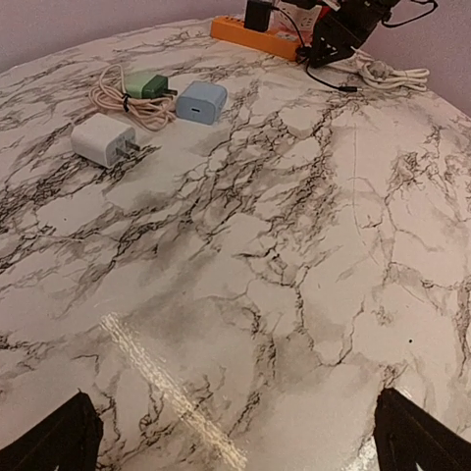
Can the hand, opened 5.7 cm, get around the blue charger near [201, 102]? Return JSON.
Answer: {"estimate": true}
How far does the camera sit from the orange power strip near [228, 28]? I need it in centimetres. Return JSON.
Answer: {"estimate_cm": 47.1}
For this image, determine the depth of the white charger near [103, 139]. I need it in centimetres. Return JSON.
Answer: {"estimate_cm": 24.9}
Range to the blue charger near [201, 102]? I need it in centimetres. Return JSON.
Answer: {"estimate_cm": 30.5}
